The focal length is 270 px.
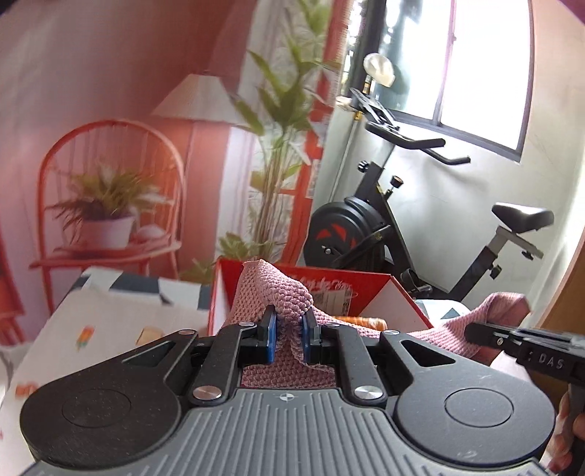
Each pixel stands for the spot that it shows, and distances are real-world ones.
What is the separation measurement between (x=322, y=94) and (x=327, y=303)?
2.314ft

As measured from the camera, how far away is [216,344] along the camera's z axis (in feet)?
0.29

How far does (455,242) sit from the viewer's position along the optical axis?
1.08 m

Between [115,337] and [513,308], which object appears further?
[115,337]

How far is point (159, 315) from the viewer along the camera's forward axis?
43.8 centimetres

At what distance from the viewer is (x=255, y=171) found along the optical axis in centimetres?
80.6

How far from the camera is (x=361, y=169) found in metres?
1.12

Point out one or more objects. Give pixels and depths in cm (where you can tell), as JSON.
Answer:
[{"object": "orange floral soft roll", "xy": [370, 322]}, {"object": "red strawberry box", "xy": [365, 289], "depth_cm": 46.8}, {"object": "exercise bike", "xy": [383, 235], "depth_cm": 106.5}, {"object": "white cartoon-print cover", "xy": [109, 322], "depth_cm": 38.4}]

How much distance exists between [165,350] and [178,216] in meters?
0.70

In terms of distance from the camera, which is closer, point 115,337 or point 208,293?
point 115,337

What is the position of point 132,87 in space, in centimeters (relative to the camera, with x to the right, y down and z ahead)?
(-35.8, -37.1, 47.7)

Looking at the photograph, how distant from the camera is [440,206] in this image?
1129 millimetres

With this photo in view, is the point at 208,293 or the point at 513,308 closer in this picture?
the point at 513,308

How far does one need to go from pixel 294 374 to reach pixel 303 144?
837 mm

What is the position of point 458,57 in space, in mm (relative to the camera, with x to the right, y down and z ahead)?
(924, -1027, 986)

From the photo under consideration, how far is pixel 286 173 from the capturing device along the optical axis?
34.58 inches

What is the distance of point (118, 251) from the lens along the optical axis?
64.1 cm

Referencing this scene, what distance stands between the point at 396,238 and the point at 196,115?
858 mm
